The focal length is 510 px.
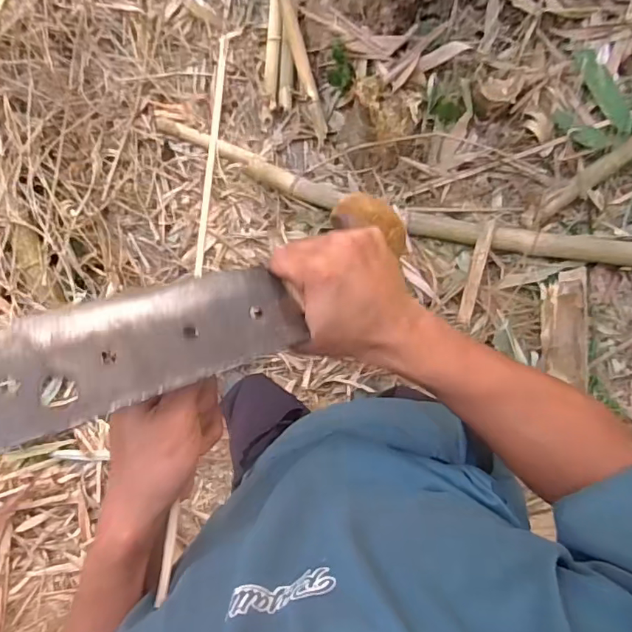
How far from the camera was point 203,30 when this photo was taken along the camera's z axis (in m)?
1.702

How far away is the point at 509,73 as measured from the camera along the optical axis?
138.9cm

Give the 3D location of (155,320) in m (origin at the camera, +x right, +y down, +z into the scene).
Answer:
(-0.100, 0.005, 0.316)

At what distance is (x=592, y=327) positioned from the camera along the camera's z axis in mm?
1404

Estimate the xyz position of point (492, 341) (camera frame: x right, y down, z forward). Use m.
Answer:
(0.432, 0.075, 1.287)

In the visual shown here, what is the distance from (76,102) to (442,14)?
1074 millimetres

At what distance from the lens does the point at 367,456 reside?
419 millimetres

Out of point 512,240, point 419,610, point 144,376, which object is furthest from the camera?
point 512,240

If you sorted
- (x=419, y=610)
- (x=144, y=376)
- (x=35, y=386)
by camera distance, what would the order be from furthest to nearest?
(x=144, y=376), (x=35, y=386), (x=419, y=610)

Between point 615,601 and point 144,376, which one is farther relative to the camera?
point 144,376

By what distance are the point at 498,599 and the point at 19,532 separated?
1301mm

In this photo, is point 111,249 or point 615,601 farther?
point 111,249

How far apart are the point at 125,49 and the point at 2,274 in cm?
84.5

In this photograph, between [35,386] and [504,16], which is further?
[504,16]

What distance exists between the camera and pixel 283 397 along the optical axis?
92.0 centimetres

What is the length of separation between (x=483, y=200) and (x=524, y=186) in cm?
10.7

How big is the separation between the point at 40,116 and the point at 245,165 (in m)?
0.610

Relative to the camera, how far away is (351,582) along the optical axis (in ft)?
0.794

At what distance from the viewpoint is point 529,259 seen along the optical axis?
1.433 meters

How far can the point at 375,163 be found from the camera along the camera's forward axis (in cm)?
150.7

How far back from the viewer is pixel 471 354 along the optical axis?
391mm

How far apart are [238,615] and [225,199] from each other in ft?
4.846

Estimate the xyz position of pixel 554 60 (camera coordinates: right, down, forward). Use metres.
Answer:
(0.602, -0.634, 1.436)
